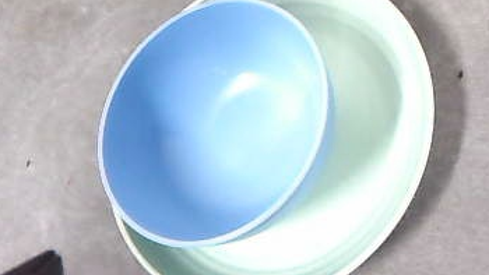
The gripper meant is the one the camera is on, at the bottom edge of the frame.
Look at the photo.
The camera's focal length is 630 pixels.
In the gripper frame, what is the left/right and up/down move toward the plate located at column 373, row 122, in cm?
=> Go 4 centimeters right and 6 centimeters down.
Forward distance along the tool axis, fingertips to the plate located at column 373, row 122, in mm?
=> It's 223 millimeters.
